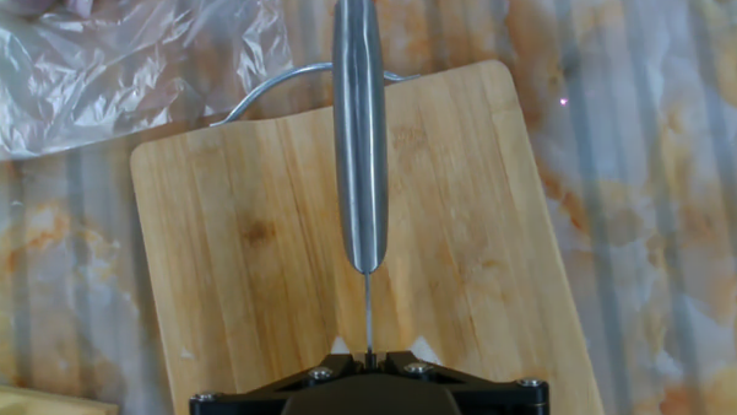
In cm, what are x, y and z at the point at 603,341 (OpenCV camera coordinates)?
(13.9, 7.9, 32.6)

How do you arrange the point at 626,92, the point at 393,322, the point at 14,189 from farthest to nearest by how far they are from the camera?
the point at 14,189
the point at 626,92
the point at 393,322

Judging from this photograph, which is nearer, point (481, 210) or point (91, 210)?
point (481, 210)

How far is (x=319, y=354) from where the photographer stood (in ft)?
1.050

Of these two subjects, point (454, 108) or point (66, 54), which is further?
point (66, 54)

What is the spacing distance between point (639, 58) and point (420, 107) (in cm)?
14.0

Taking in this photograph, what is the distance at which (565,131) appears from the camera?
0.341 metres

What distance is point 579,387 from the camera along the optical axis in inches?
12.16

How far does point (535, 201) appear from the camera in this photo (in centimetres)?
32.1

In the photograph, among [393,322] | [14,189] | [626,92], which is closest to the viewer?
[393,322]

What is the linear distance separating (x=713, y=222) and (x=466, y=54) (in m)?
0.179

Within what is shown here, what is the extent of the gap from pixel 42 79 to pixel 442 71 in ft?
0.833

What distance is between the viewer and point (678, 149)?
1.098 feet

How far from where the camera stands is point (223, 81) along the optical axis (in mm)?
356

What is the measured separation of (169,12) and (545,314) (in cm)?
29.9

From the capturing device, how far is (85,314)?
0.351 meters

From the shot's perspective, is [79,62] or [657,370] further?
[79,62]

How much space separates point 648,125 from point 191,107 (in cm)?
28.3

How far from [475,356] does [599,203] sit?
0.392 ft

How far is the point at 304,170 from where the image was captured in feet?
1.093

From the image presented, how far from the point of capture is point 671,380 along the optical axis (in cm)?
32.1

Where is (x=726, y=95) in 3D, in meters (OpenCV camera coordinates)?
(0.217, -0.068, 0.336)

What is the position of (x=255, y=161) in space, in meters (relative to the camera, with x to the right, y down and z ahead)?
(-0.068, -0.028, 0.336)
